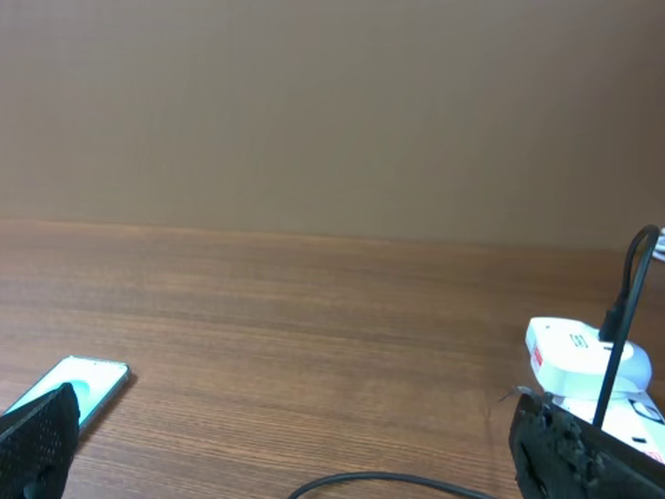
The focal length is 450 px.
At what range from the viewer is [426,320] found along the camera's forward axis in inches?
18.18

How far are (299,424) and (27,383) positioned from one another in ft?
0.780

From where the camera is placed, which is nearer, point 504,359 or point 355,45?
point 504,359

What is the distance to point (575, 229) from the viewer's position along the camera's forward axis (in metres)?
0.616

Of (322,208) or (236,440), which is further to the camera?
(322,208)

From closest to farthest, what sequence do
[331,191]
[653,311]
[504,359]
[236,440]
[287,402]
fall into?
[236,440] → [287,402] → [504,359] → [653,311] → [331,191]

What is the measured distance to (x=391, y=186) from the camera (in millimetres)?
615

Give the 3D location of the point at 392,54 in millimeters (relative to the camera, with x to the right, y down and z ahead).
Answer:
(71, -233, 544)

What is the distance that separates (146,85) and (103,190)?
0.183 m

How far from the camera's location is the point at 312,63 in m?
0.556

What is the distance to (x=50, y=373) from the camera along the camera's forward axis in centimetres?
36.2

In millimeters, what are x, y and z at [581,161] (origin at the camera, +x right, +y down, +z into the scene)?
(305, -109, 577)

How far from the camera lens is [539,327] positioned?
0.407 meters

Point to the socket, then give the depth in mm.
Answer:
[585,358], 328 mm

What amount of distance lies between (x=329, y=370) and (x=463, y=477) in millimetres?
133

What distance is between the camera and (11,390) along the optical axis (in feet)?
1.153

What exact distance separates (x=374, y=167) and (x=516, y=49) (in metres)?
0.210

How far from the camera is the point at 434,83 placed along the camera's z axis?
0.554 m
